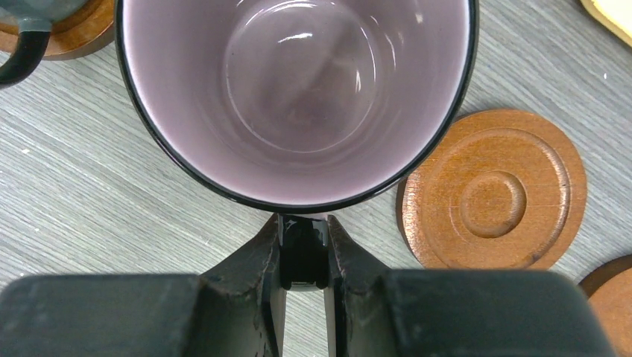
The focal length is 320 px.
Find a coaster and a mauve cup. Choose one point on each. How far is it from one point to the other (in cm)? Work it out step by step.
Coaster: at (493, 196), depth ≈ 19.0 cm
Mauve cup: at (296, 94), depth ≈ 15.9 cm
Gap in the image plane ≈ 12.6 cm
Depth gap = 19.0 - 15.9 = 3.1 cm
Straight-line distance = √(gap in the image plane² + depth gap²) = √(12.6² + 3.1²) = 13.0 cm
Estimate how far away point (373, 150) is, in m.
0.11
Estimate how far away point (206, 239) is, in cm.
19.2
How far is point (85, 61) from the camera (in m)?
0.17
